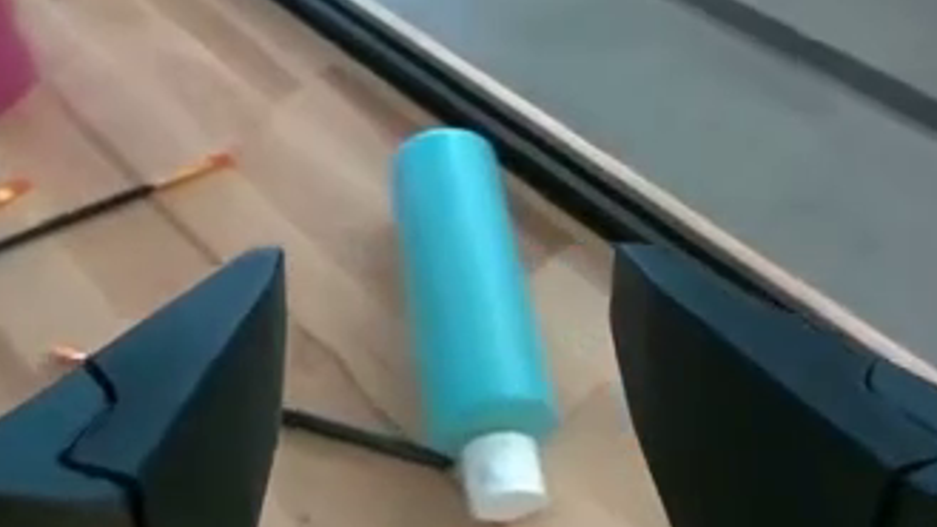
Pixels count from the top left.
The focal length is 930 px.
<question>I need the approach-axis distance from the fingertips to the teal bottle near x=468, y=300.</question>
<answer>The teal bottle near x=468, y=300: 21.3 centimeters.</answer>
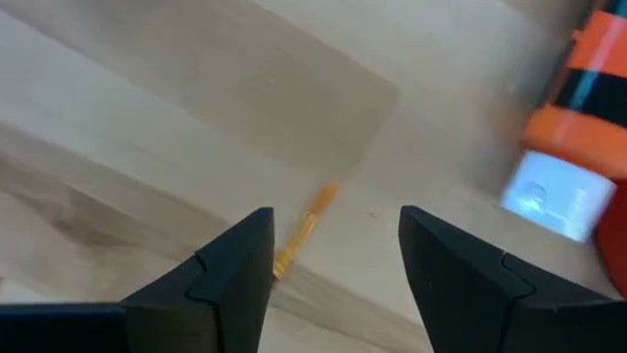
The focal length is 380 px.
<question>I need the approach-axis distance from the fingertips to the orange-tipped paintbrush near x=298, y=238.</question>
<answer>The orange-tipped paintbrush near x=298, y=238: 2.8 centimeters.</answer>
